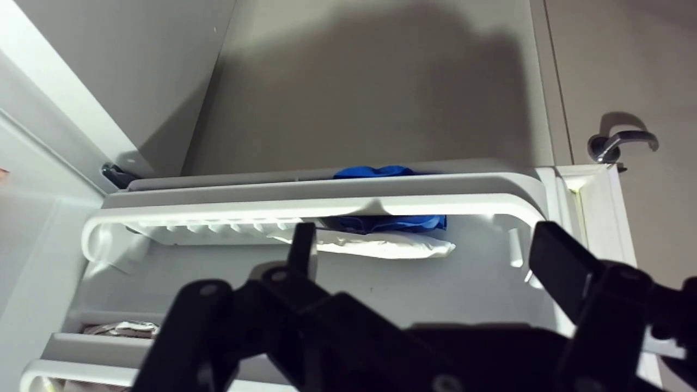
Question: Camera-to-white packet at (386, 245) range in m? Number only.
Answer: 0.374

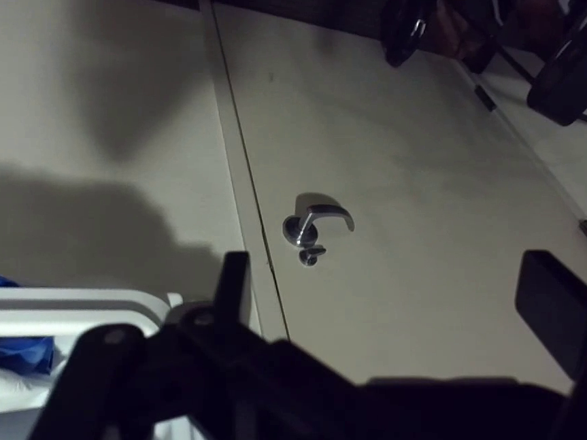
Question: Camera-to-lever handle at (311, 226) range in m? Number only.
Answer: 0.964

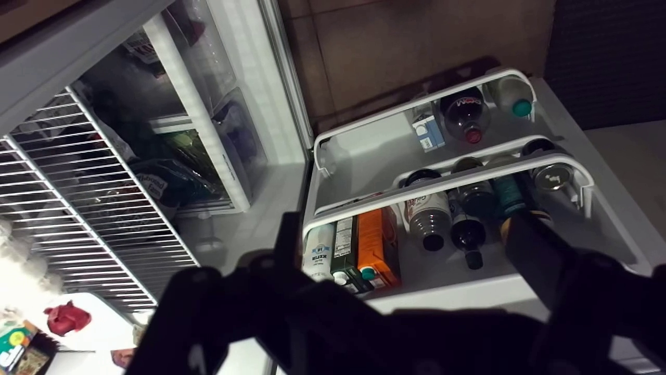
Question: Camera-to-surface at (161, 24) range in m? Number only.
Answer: 0.826

